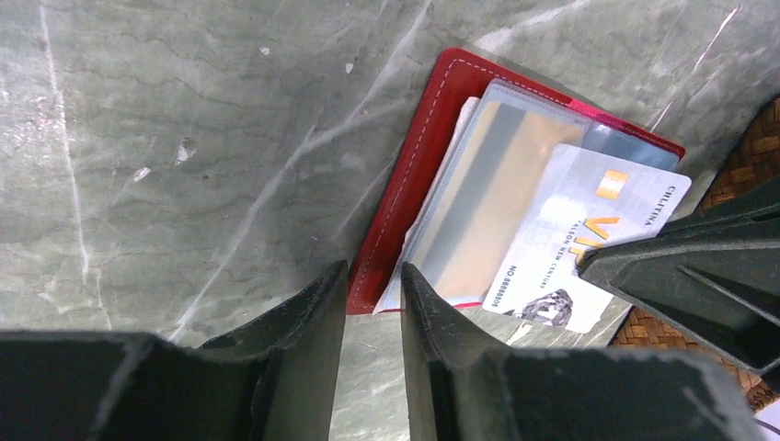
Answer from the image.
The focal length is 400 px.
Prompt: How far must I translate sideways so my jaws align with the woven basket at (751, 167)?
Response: My estimate is 21.2 cm to the right.

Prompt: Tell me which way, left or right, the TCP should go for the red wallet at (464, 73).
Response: Hmm, right.

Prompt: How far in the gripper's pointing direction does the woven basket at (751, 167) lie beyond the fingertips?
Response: 8.7 cm along the approach axis.

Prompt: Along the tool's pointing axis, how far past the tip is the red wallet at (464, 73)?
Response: Approx. 3.5 cm.

